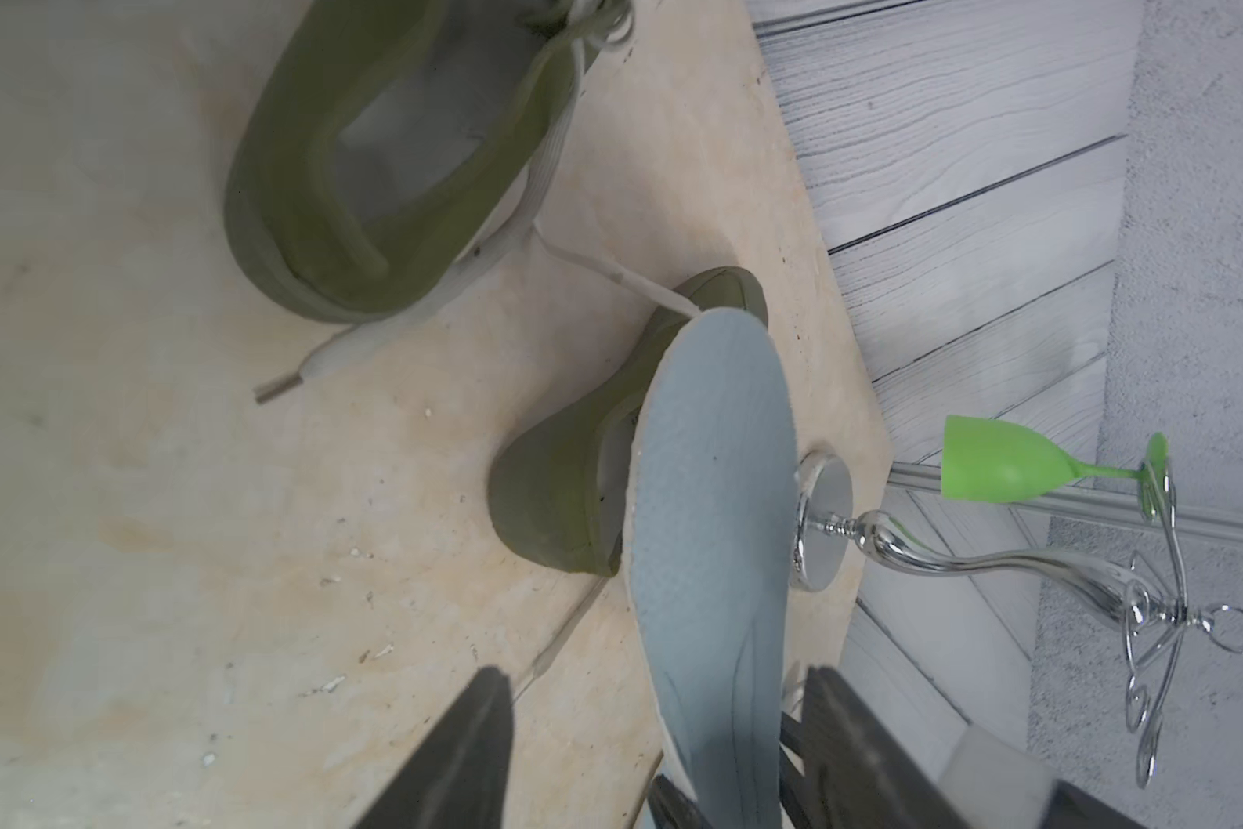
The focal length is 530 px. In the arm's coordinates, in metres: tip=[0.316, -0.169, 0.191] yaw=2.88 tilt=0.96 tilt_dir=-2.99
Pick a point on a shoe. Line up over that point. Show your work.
Shoe: pixel (558, 474)
Where the gripper would land: (272, 486)
Gap right in the image ≈ 0.092 m
Gap up in the image ≈ -0.007 m (as if seen from straight overhead; perspective puts the point's pixel above the landing spot)
Image right, in the arm's axes = (cos(yaw), sin(yaw)) = (cos(2.88), sin(2.88)) = (-0.966, 0.259)
Image up, in the arm's axes = (-sin(yaw), cos(yaw)) = (-0.259, -0.966)
Move = gap right · image right + gap up · image up = 0.092 · (-0.966, 0.259) + (-0.007) · (-0.259, -0.966) = (-0.087, 0.031) m
Target = tip + move = (0.316, -0.169) + (-0.087, 0.031) = (0.229, -0.138) m
Length of the move = √((-0.087)² + 0.031²) = 0.092 m
Lined up to begin with (within 0.02 m)? 0.092 ≥ 0.02, so no
